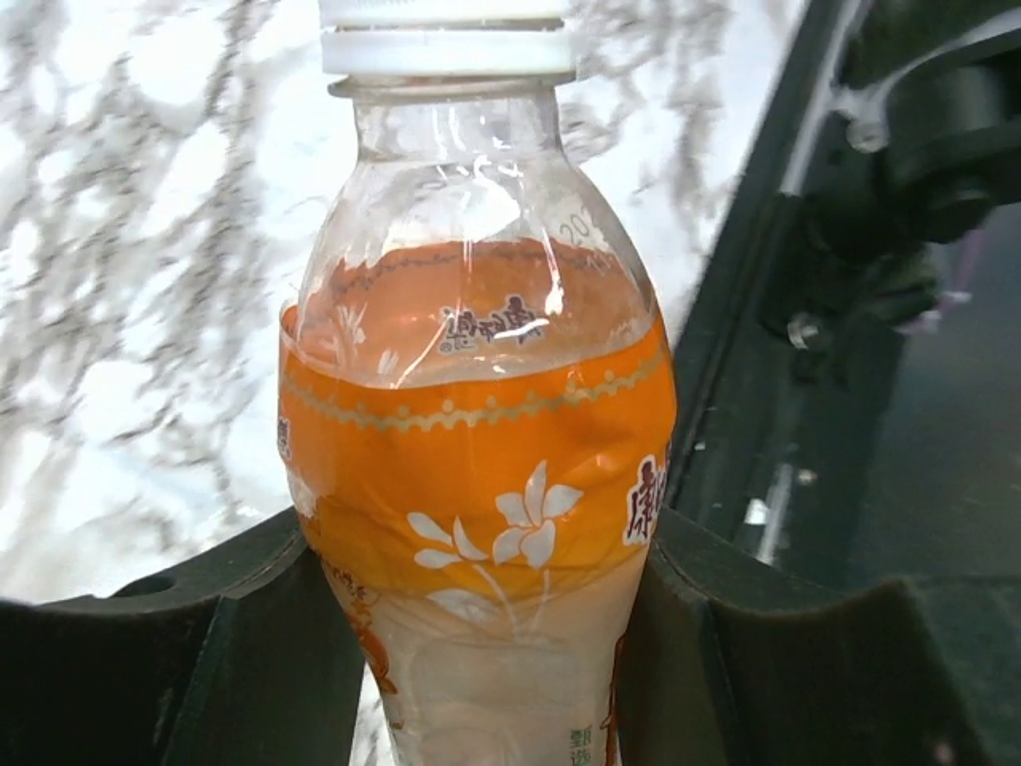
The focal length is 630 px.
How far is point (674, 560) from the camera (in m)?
0.085
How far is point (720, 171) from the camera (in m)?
0.433
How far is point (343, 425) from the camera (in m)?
0.074
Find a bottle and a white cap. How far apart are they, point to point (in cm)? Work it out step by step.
Bottle: at (476, 383), depth ≈ 7.1 cm
White cap: at (385, 39), depth ≈ 6.5 cm
Difference across the image ≈ 3.7 cm
Depth difference = 7.1 - 6.5 = 0.6 cm
Distance = √(difference across the image² + depth difference²) = √(3.7² + 0.6²) = 3.7 cm
